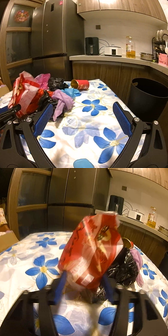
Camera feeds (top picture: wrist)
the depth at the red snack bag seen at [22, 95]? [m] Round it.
0.17
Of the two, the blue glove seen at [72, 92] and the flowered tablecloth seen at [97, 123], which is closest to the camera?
flowered tablecloth
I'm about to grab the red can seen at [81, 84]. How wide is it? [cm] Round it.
5
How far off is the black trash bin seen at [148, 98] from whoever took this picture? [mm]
199
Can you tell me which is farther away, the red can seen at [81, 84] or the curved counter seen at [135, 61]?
curved counter
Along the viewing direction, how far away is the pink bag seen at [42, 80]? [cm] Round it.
39
